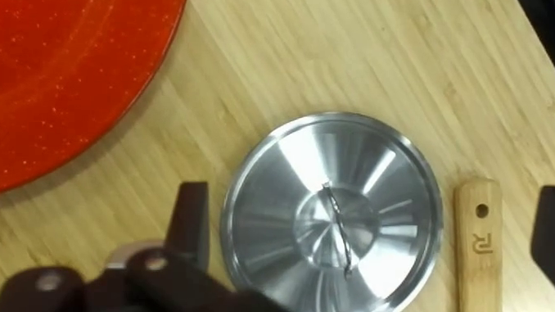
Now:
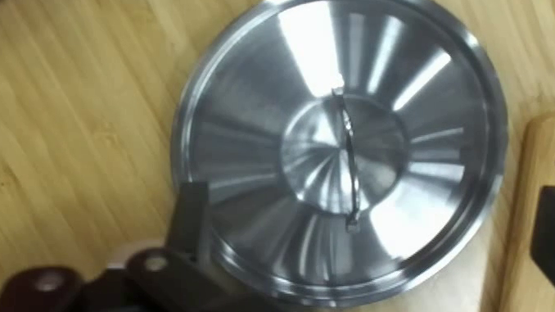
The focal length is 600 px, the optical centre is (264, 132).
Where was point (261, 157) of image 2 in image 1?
[281, 236]
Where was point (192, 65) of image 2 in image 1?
[229, 180]
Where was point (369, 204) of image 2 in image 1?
[358, 258]
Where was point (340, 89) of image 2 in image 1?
[326, 183]
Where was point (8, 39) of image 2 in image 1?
[109, 179]
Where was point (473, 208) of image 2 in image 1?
[429, 251]
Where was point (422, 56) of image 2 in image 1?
[376, 154]
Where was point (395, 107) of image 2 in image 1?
[364, 191]
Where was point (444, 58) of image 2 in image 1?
[391, 154]
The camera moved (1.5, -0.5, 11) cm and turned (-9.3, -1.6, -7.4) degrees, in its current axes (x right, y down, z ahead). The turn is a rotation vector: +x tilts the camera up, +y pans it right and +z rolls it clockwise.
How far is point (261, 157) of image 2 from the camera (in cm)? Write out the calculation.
Match in image 1: (281, 236)
Lens distortion: small
Without the rotation = (281, 236) rotated by (9.3, 1.6, 7.4) degrees = (290, 140)
Shift in x = 290 − 261 = 29 px
Pixels from centre = 290 − 264 = 26 px
Depth = (focal length × move right − pixels from centre × move ahead) / shift = (600 × 1.5 − 26 × 11) / 29 = (900 − 286) / 29 = 614 / 29 = 21.2 cm
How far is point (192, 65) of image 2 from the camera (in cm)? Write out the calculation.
Match in image 1: (229, 180)
Lens distortion: small
Without the rotation = (229, 180) rotated by (9.3, 1.6, 7.4) degrees = (246, 79)
Shift in x = 246 − 192 = 54 px
Pixels from centre = 246 − 264 = -18 px
Depth = (focal length × move right − pixels from centre × move ahead) / shift = (600 × 1.5 − (-18) × 11) / 54 = (900 − (-198)) / 54 = 1098 / 54 = 20.3 cm
